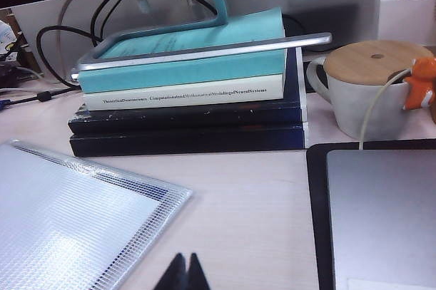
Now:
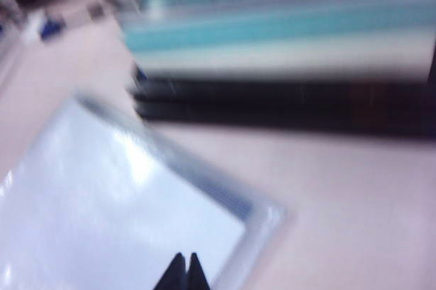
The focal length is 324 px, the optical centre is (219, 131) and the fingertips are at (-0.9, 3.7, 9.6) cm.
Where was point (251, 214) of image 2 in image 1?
[166, 196]
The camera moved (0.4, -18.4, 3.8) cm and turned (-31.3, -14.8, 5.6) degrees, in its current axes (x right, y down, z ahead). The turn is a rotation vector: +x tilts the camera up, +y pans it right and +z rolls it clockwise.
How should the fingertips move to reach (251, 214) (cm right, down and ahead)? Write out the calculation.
Same point in image 1: (166, 196)
Lens distortion: small
Corrected for the turn = (166, 196) rotated by (31.3, 14.8, -5.6) degrees = (250, 14)
Disparity in y = 14 - 214 = -200 px
Pixels from centre = 14 - 131 = -117 px
Depth = (focal length * move down - pixels from centre * move ahead) / disparity = (324 * (-18.4) - (-117) * 3.8) / (-200) = (-5961.6 - (-444.6)) / (-200) = -5517 / (-200) = 27.6 cm
Right of the camera = (x - centre x) * depth / focal length = (251 - 219) * 27.6 / 324 = 2.7 cm
Down from the camera = (y - centre y) * depth / focal length = (214 - 131) * 27.6 / 324 = 7.1 cm
Offset = (right, down, depth) - fingertips = (2.7, 7.1, 27.6) - (-0.9, 3.7, 9.6) = (3.6, 3.4, 18.0) cm
Would closing now pinch that exact spot? no
